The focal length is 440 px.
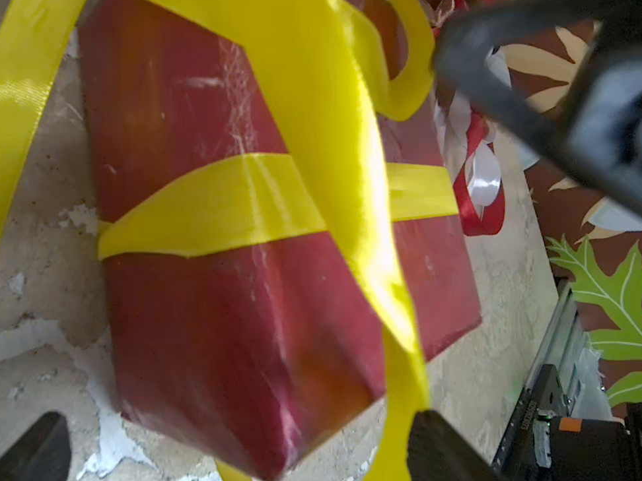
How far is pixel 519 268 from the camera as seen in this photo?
54.1cm

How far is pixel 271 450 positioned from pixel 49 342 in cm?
8.0

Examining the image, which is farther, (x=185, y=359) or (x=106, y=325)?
(x=106, y=325)

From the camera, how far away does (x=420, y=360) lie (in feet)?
0.34

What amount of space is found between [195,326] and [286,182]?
0.04m

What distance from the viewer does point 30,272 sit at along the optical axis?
0.417 feet

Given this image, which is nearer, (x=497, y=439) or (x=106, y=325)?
(x=106, y=325)

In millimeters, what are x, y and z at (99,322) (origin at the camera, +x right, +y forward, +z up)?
(-76, 144, -26)

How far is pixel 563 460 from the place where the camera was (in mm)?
432

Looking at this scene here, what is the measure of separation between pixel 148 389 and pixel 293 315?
0.06m

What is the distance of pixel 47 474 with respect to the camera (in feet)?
0.27

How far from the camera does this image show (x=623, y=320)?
68.5 cm

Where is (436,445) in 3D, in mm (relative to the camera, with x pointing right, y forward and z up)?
(21, 94, -36)

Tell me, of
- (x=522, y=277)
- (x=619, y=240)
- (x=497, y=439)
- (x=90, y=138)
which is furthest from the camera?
(x=619, y=240)

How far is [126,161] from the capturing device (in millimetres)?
126

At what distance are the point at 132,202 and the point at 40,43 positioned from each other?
0.211ft

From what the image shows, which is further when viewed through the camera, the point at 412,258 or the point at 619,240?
the point at 619,240

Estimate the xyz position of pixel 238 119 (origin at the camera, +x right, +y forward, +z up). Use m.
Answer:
(-0.020, 0.102, 0.027)

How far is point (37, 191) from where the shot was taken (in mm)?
131

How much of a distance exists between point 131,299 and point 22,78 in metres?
0.08

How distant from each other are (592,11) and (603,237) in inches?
24.38

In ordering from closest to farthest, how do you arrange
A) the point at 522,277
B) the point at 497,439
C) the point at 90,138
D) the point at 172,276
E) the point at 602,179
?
the point at 602,179 → the point at 172,276 → the point at 90,138 → the point at 497,439 → the point at 522,277

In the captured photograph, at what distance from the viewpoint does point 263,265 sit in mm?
101
